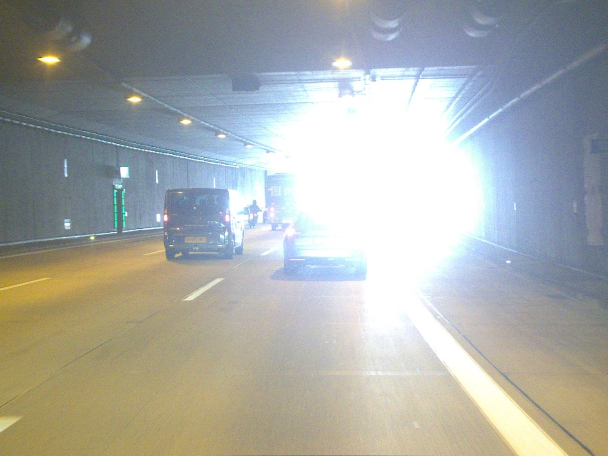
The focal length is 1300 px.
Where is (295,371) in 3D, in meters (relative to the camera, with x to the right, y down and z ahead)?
(-0.07, 1.30, 11.88)

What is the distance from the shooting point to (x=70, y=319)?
16867 millimetres

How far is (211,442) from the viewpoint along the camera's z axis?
829 cm

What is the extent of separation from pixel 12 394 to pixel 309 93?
110 feet

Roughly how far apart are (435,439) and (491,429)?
0.61 meters

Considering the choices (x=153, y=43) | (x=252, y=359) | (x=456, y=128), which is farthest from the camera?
(x=456, y=128)

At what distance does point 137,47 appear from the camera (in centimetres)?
3228

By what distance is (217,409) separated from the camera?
9.58 metres

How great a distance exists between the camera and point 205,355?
13.1 m

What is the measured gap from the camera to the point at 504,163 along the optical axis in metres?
42.4

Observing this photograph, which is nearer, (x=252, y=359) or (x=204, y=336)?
(x=252, y=359)

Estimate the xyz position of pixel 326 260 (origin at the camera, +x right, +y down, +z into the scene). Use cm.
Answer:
(45, 67, 2643)

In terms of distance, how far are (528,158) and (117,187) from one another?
1086 inches

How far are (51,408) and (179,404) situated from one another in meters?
0.97

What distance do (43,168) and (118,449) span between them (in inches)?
1569

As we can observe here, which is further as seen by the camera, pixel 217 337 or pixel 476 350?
pixel 217 337

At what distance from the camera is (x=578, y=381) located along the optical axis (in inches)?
449

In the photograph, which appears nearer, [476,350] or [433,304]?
[476,350]

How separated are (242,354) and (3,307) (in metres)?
6.58

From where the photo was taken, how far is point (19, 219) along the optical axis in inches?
1711

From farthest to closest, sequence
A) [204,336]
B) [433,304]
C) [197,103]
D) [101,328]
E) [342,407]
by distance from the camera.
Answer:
[197,103]
[433,304]
[101,328]
[204,336]
[342,407]

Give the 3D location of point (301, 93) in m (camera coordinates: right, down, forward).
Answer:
(-0.09, -4.43, 43.13)

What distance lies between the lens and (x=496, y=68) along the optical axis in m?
35.1
